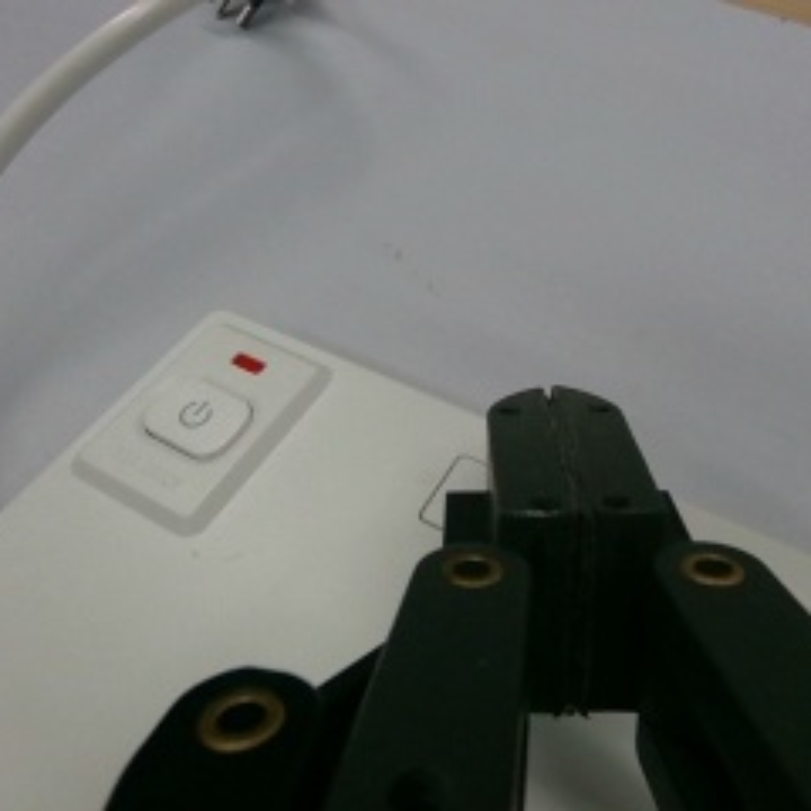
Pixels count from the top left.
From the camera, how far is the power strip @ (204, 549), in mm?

112 mm

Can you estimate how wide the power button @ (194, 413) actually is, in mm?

13 mm

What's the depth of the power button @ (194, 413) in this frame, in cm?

13 cm

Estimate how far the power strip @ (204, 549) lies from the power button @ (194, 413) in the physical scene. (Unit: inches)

1 in

